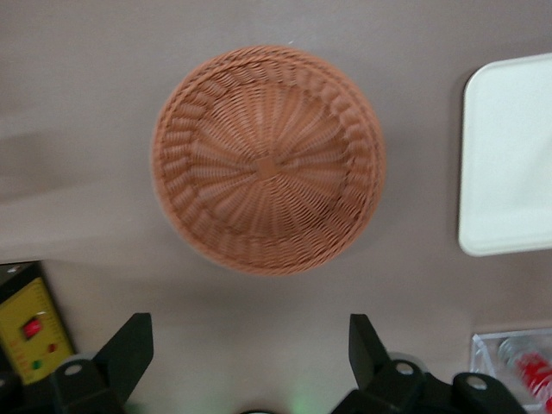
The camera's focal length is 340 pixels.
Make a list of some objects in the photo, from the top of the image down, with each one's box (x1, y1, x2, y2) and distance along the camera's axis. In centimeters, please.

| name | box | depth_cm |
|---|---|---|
| round wicker basket | [153, 47, 386, 275] | 45.2 |
| white plastic tray | [459, 53, 552, 256] | 47.5 |
| yellow black control box | [0, 262, 74, 385] | 50.7 |
| clear plastic container | [469, 329, 552, 414] | 55.5 |
| red labeled bottle | [499, 337, 552, 414] | 51.7 |

